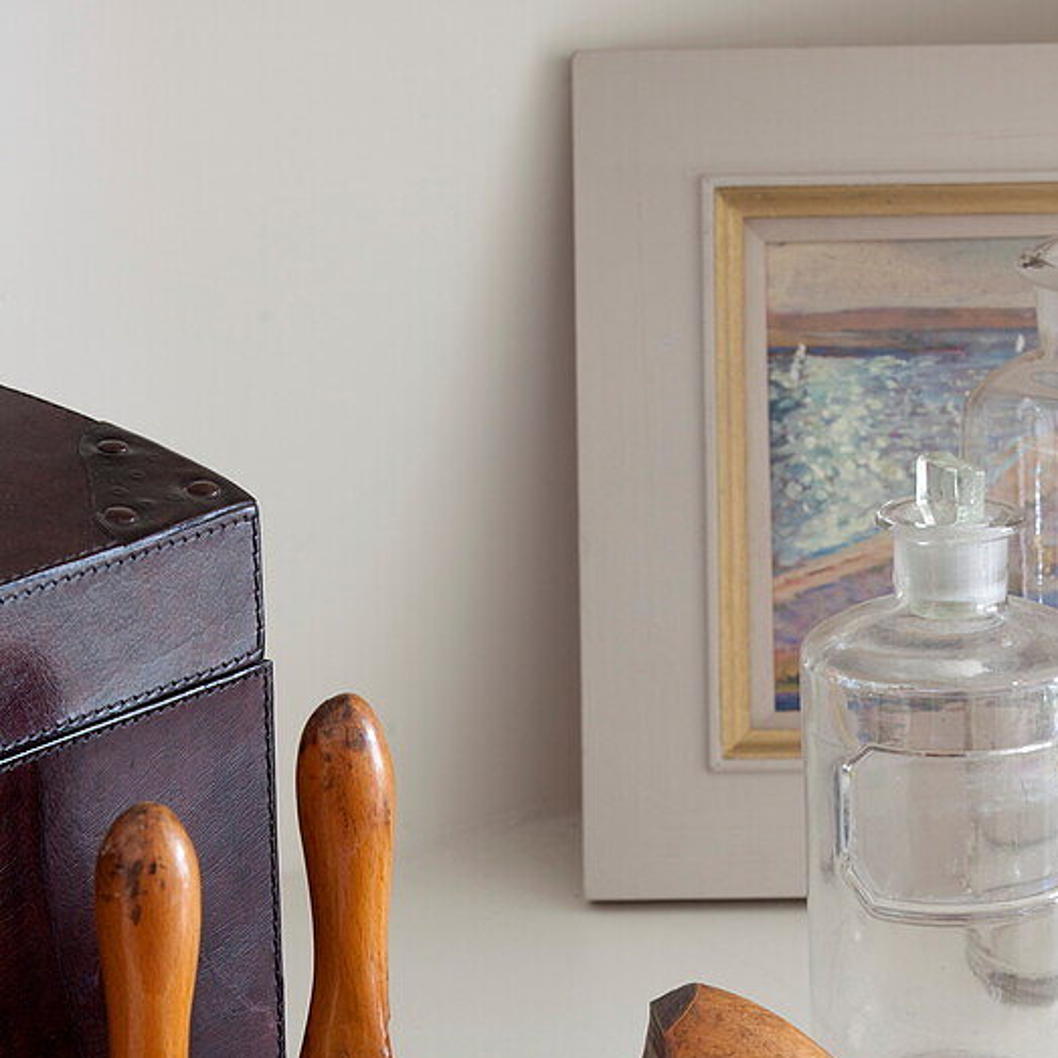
the framed painting near (959, 308) depth (from camera) = 1.29 metres
estimated depth of the glass bottle stopper near (949, 539) = 1.06 metres
the spot at pixel (444, 138) distance to camera = 1.31 metres
the spot at pixel (172, 320) z-depth = 1.28 metres
